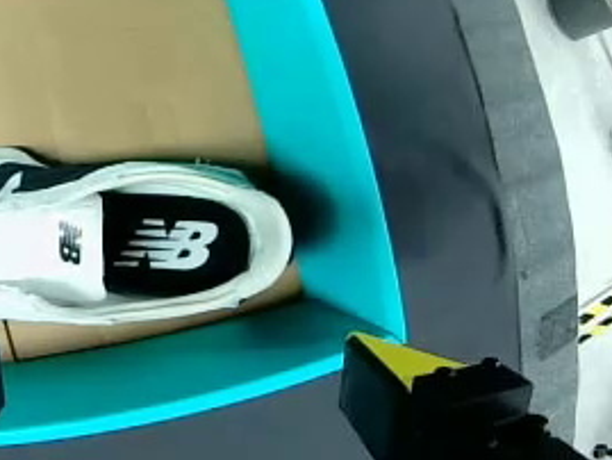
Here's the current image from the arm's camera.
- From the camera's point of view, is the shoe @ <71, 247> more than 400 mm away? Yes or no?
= no
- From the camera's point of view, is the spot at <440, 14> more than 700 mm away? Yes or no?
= no
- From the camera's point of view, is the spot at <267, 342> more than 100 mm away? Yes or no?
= yes
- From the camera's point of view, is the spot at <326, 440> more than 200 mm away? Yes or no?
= yes
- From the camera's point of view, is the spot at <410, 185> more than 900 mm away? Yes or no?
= no
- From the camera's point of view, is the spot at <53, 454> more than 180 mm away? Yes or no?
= yes
